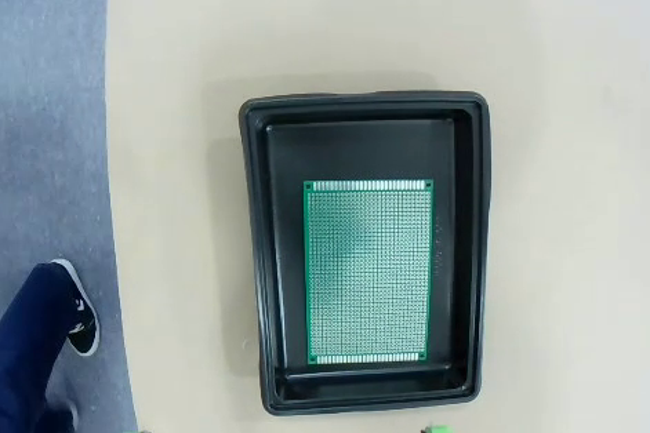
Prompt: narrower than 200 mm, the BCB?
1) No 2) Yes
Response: 2

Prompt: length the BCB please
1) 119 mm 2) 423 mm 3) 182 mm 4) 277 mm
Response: 1

